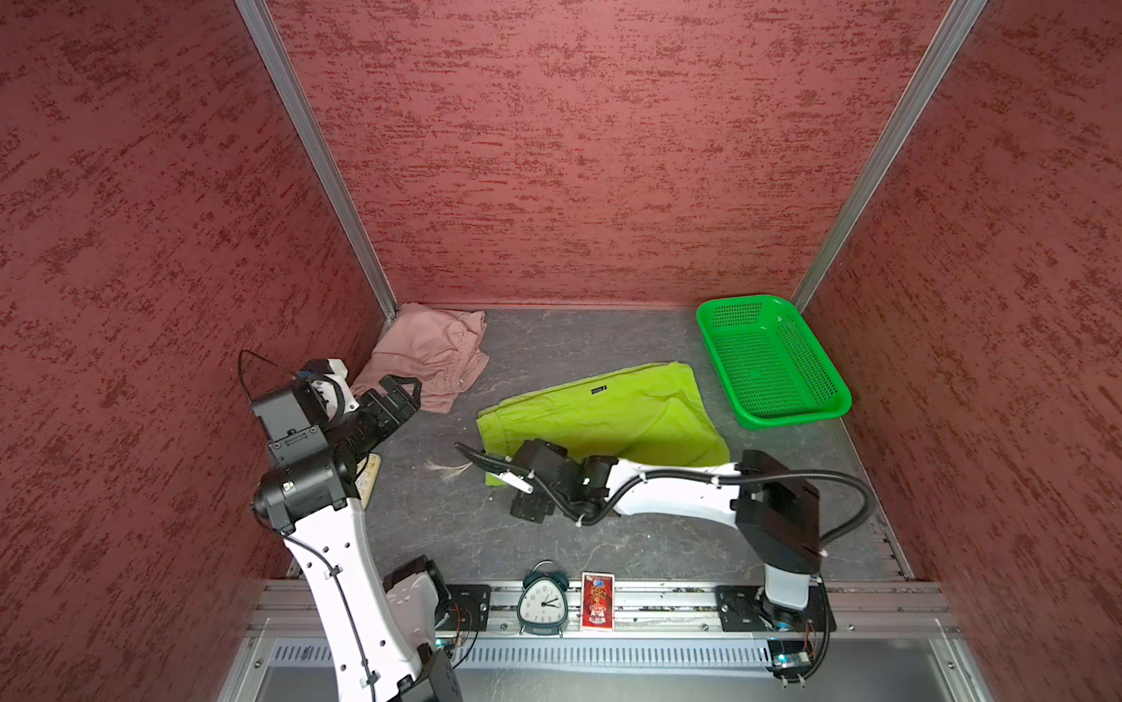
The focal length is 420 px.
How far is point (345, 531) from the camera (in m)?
0.413
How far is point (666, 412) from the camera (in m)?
0.990
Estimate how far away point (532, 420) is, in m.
0.966
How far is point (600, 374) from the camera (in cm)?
108.1
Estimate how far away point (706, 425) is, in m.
0.973
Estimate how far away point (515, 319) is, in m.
1.213
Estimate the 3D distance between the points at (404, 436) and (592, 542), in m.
0.486
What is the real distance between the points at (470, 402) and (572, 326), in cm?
35.5
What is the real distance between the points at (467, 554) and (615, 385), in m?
0.498
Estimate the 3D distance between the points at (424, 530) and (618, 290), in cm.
78.3
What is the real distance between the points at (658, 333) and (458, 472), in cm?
63.6
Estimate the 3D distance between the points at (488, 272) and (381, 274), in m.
0.297
